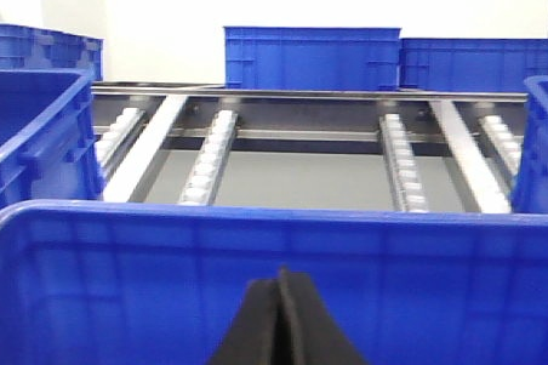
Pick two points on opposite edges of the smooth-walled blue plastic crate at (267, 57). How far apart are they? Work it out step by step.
Physical size ≈ 39.2 cm
Edges: (225, 58), (396, 59)
Size in the image = sqrt((396 - 225)^2 + (59 - 58)^2) = 171 px
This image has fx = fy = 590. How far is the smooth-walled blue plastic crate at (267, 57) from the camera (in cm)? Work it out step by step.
Distance = focal length * physical size / size in the image = 590 * 39.2 / 171 = 135.3 cm
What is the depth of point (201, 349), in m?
0.481
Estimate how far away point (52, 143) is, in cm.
60.1
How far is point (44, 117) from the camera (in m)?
0.594
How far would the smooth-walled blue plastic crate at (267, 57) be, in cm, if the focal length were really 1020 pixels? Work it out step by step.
Distance = focal length * physical size / size in the image = 1020 * 39.2 / 171 = 233.8 cm
